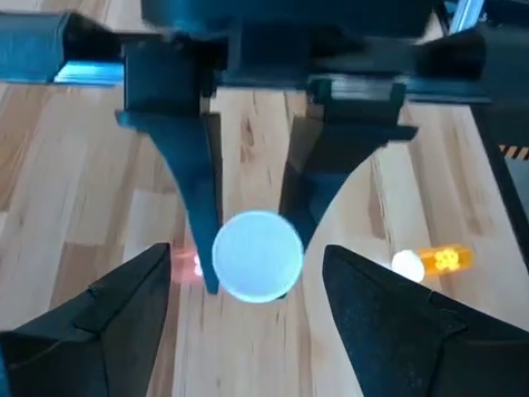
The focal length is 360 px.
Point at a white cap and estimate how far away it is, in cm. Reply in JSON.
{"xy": [257, 248], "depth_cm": 10.7}
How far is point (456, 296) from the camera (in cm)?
30.3
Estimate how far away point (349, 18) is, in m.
0.078
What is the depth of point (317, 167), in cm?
13.5
